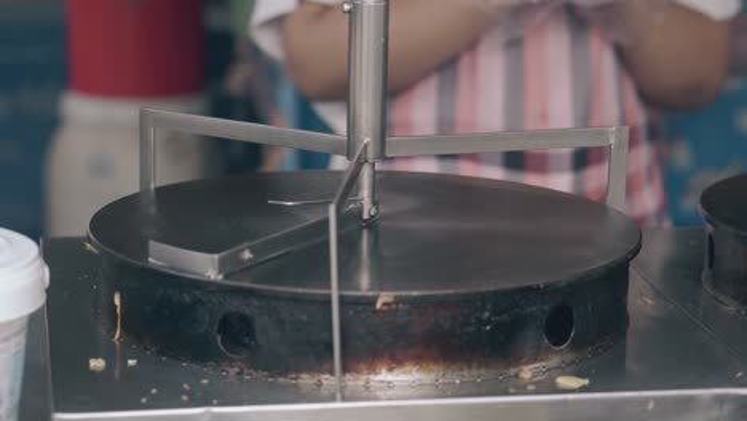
The depth of the round black griddle at (391, 278) is 1.35 meters.
Setting the round hole in griddle base at (559, 326) against the metal bracket at (527, 144), the bigger one is the metal bracket.
In real life, the metal rim of griddle at (387, 243) is about 0.42 meters long.
The round hole in griddle base at (559, 326) has a depth from the camera of 1.42 meters.
